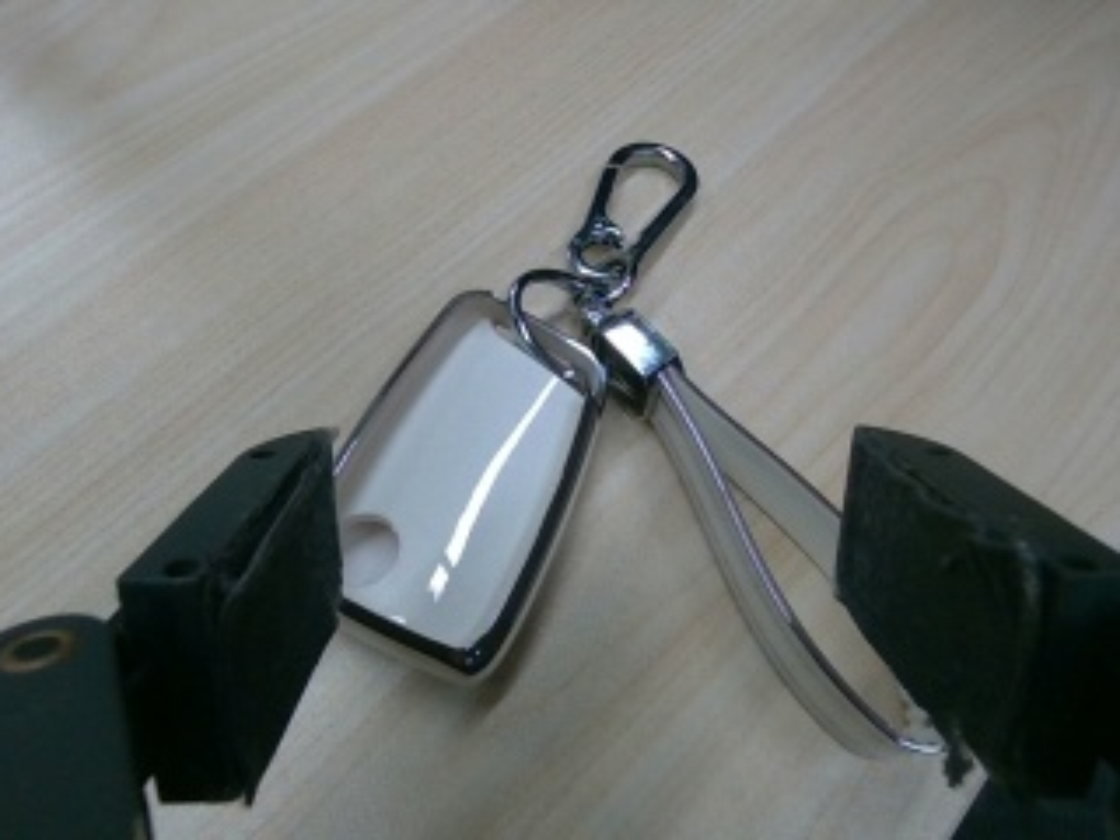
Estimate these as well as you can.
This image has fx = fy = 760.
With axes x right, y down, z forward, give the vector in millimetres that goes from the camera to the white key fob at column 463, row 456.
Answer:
[-12, 6, 137]
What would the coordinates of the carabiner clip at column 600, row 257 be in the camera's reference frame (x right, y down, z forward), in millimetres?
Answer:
[15, -36, 167]
